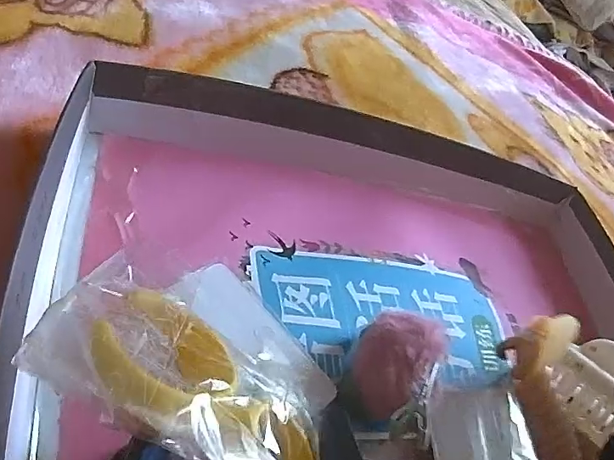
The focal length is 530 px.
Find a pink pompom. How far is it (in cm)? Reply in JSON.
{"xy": [396, 354], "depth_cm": 16.3}
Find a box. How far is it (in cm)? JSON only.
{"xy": [179, 151], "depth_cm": 23.8}
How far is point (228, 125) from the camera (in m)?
0.239
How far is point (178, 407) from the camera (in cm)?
10.5
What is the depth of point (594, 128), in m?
0.502
